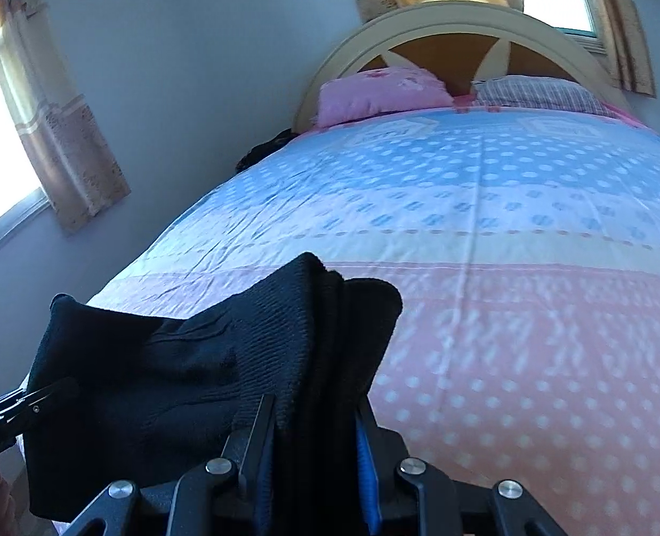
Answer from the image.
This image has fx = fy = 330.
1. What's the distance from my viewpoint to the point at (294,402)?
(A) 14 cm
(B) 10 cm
B
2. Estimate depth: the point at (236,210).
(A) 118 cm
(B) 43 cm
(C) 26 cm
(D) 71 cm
D
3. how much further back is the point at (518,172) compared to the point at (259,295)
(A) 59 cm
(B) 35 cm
B
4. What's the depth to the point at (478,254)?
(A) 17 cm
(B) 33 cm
B
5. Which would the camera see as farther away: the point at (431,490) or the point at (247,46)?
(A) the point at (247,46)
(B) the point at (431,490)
A
